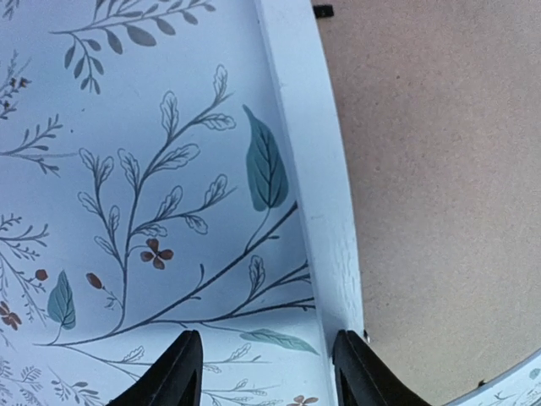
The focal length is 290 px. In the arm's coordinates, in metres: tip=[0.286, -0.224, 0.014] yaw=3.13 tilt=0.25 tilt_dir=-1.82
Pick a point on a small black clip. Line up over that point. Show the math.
Small black clip: at (324, 12)
Where the gripper would land: (266, 322)
Error right in the picture ≈ 0.018 m
Error up in the picture ≈ 0.112 m
Picture right, in the arm's axes = (cos(yaw), sin(yaw)) = (cos(3.13), sin(3.13)) = (-1.000, 0.012)
Picture up, in the arm's axes = (-sin(yaw), cos(yaw)) = (-0.012, -1.000)
Move = error right · picture right + error up · picture up = 0.018 · (-1.000, 0.012) + 0.112 · (-0.012, -1.000) = (-0.019, -0.112) m
New position = tip + move = (0.286, -0.224) + (-0.019, -0.112) = (0.267, -0.336) m
Length of the move = √((-0.019)² + (-0.112)²) = 0.114 m
Lined up already (within 0.02 m)? 0.114 ≥ 0.02, so no
